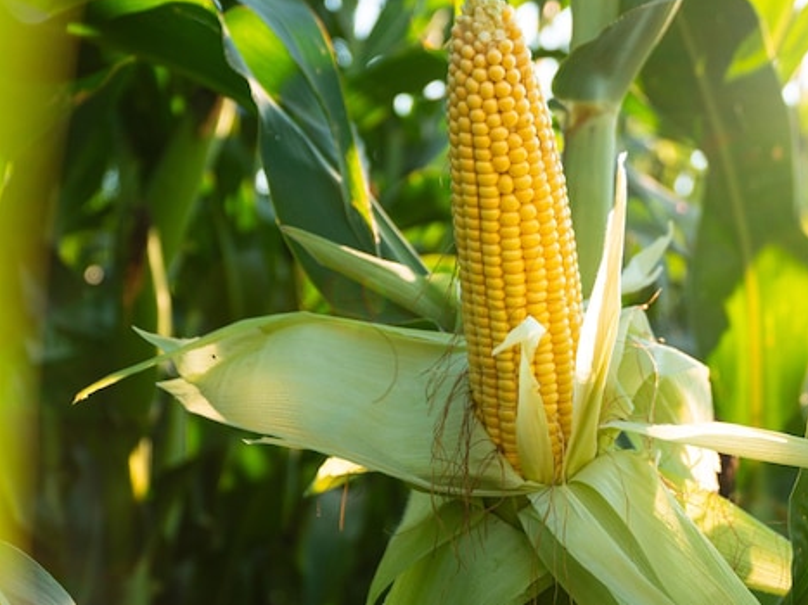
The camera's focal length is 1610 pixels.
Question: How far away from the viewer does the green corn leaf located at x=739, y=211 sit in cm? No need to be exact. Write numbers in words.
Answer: eighty-one centimetres

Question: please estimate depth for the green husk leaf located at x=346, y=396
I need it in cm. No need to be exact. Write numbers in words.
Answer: fifty-nine centimetres

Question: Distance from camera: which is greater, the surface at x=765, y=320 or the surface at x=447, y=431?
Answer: the surface at x=765, y=320

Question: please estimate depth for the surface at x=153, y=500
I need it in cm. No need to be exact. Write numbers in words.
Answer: ninety-two centimetres

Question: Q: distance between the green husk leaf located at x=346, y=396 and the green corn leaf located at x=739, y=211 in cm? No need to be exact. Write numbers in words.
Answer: twenty-nine centimetres

